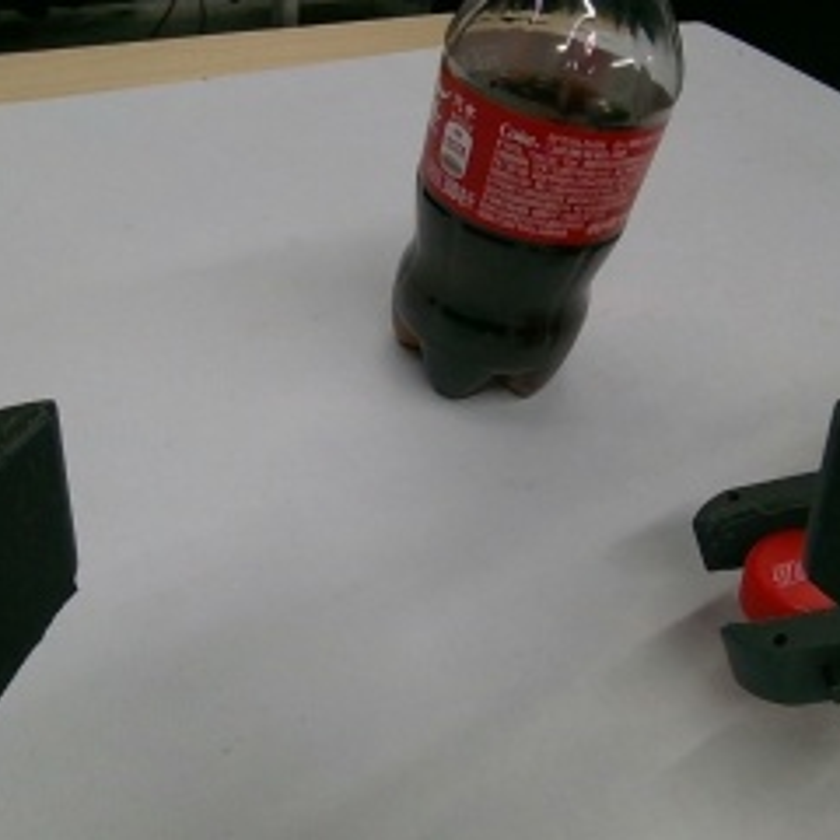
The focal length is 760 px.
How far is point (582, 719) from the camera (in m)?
0.183
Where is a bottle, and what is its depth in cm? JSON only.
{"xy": [561, 68], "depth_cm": 18.3}
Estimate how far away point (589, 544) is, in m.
0.219
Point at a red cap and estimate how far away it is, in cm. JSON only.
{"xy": [778, 589], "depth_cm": 17.6}
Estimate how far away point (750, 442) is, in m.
0.259
